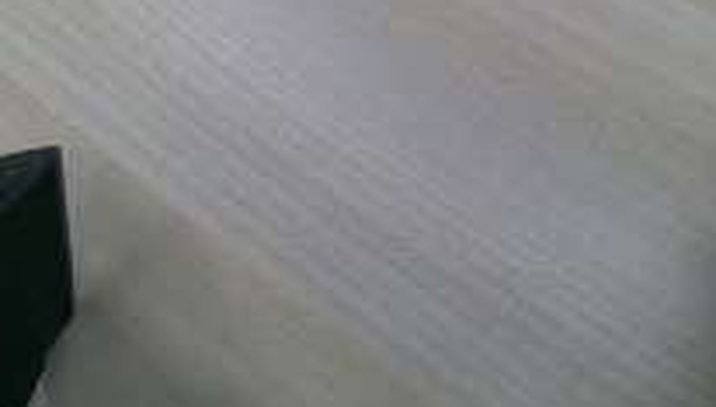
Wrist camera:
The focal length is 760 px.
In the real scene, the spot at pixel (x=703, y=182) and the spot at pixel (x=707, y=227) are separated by 0.7 centimeters, point to point.
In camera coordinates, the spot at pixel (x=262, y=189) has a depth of 10.9 centimeters.
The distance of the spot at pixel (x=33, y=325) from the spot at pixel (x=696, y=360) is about 8.1 centimeters.
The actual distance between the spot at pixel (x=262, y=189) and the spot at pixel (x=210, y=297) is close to 1.7 centimeters.
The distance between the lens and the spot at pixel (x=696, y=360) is 10.1 centimeters.
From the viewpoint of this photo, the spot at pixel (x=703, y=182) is 11.0 centimeters away.
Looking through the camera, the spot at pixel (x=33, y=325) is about 7.5 centimeters away.
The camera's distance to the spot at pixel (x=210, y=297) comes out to 10.4 centimeters.
